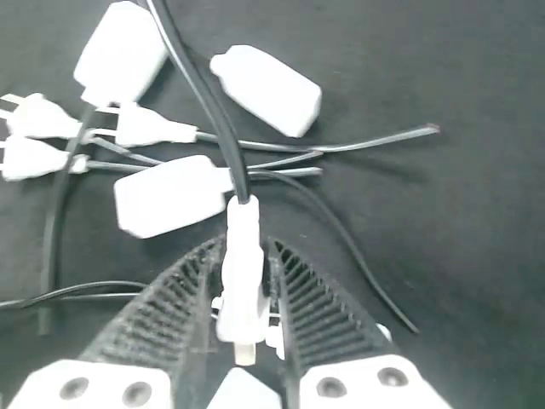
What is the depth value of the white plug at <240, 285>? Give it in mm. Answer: About 115 millimeters from the camera.
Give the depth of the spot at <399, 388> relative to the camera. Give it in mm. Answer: Approximately 73 millimeters.
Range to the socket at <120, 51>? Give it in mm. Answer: The socket at <120, 51> sits about 206 millimeters away.
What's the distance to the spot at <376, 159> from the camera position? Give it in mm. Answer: It's roughly 212 millimeters from the lens.
